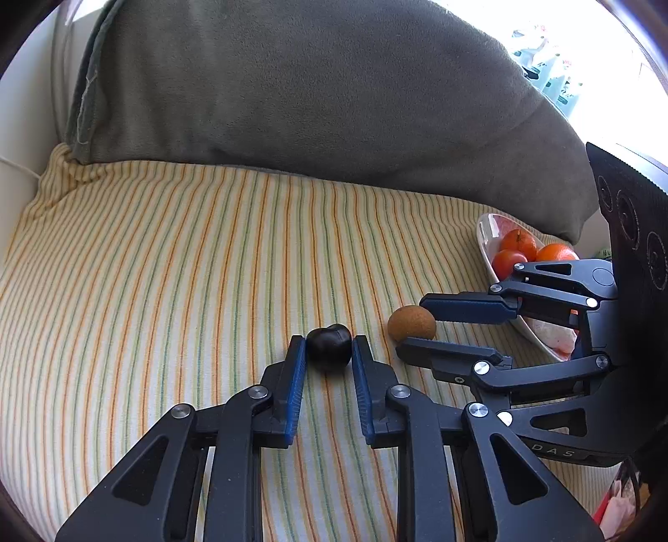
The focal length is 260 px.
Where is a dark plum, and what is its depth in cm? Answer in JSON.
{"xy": [329, 347], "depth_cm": 11.4}
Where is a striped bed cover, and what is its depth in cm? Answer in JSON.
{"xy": [188, 271], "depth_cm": 13.3}
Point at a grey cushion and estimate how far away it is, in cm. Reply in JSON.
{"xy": [313, 92], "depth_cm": 15.5}
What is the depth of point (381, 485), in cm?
8.8
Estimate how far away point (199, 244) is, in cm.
14.7
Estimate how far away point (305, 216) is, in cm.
18.5
